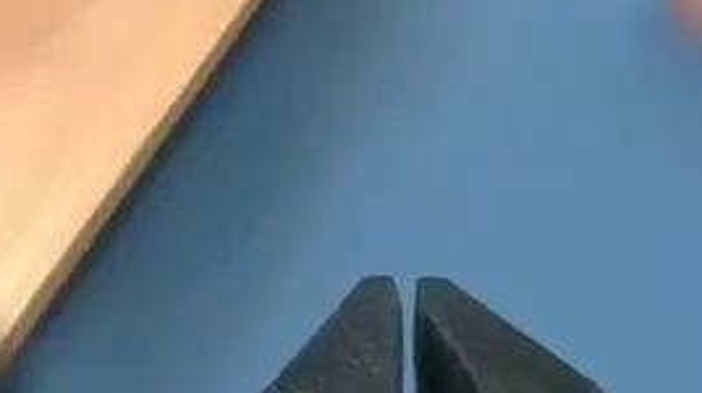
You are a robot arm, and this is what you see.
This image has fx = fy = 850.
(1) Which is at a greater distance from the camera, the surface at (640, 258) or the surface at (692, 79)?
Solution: surface at (692, 79)
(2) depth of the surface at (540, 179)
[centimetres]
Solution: 36.4
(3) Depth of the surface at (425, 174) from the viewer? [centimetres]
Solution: 35.9
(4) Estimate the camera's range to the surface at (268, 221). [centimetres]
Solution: 33.8
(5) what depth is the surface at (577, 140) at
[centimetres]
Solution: 37.8
